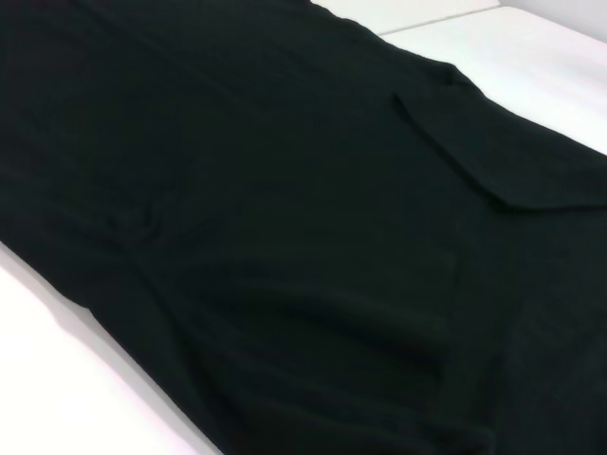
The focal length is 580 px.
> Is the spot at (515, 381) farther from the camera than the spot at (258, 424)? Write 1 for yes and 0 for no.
1
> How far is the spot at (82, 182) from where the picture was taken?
34.3 centimeters
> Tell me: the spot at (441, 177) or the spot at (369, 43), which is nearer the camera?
The spot at (441, 177)
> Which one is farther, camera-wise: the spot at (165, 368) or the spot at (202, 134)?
The spot at (202, 134)
